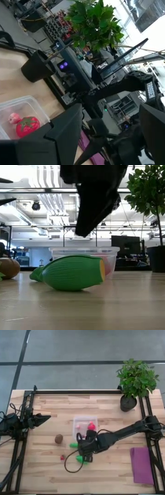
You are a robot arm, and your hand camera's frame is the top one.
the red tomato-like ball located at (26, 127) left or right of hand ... left
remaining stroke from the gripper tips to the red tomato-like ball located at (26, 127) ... 0.207 meters
